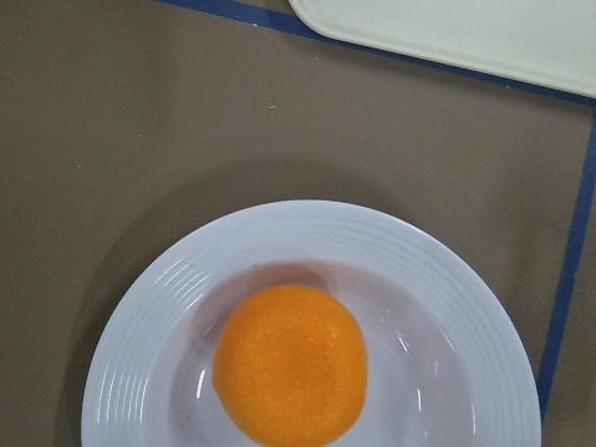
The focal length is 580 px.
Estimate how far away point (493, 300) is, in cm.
29.9
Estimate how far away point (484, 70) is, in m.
0.318
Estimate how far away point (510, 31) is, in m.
0.328
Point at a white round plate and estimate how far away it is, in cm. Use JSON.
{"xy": [452, 377], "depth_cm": 32.0}
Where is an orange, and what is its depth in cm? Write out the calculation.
Pixel: (291, 356)
Edges: (213, 366), (367, 366)
Apparent span = 367 - 213 = 154 px
Real span ≈ 7.6 cm
Depth = focal length * real span / apparent span = 580 * 7.6 / 154 = 28.6 cm
